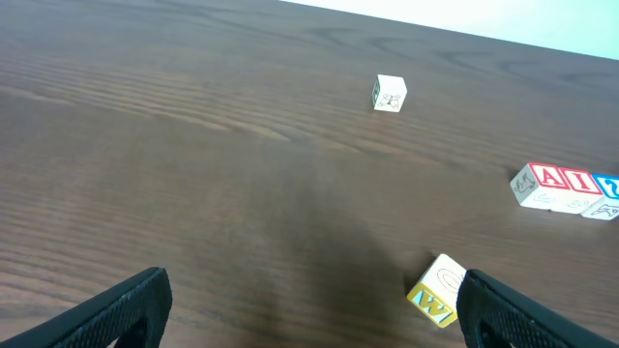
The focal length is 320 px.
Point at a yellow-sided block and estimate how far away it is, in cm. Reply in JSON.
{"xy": [427, 301], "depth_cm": 20.6}
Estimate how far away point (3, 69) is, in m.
0.330
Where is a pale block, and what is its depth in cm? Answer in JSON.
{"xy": [603, 211], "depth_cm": 28.9}
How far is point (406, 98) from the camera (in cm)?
38.9
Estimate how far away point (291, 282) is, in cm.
21.9
